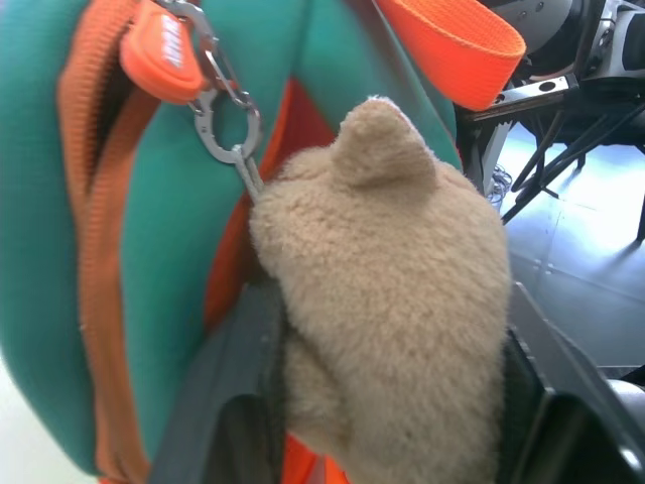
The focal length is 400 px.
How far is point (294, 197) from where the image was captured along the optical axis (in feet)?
0.259

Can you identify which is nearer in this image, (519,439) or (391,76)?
(519,439)

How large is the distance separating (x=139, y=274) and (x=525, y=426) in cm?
7.0

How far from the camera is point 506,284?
7.3 cm

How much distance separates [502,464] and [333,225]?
0.164 ft

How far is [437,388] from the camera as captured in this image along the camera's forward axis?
63 mm

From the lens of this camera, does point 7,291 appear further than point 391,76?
No

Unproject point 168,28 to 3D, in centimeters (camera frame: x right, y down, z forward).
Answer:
(-2.7, -3.8, 6.9)

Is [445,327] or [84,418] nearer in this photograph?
[445,327]

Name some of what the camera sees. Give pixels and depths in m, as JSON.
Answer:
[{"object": "toy", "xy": [393, 303], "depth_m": 0.067}]

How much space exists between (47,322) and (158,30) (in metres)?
0.060

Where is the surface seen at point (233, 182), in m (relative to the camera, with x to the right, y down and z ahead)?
(-0.017, -0.012, 0.077)

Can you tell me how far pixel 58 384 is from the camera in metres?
0.085

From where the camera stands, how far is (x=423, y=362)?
6.4cm

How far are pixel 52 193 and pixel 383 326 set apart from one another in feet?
0.215

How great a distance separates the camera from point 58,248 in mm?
77

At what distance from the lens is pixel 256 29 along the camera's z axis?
8.2cm

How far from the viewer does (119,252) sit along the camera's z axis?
7.4 cm
